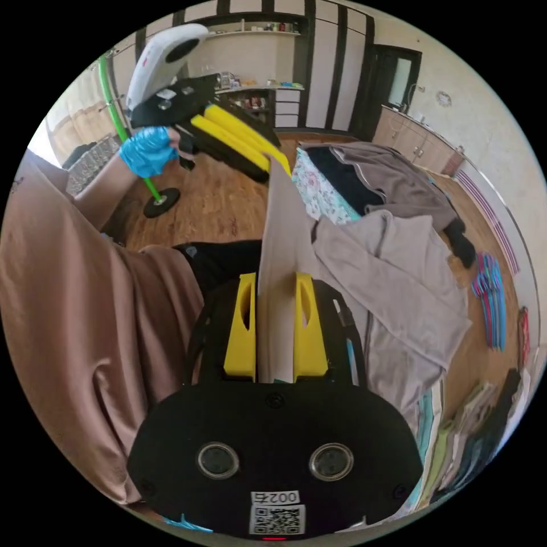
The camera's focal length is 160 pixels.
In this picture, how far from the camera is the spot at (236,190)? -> Maybe 2.41 meters.
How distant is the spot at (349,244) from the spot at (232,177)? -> Around 2.87 meters.
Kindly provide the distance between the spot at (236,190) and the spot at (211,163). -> Roughly 1.36 meters in a straight line.
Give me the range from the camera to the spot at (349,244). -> 0.55 meters.
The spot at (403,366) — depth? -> Close to 0.40 meters.
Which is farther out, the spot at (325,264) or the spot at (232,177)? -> The spot at (232,177) is further.
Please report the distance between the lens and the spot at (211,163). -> That's 2.84 meters.
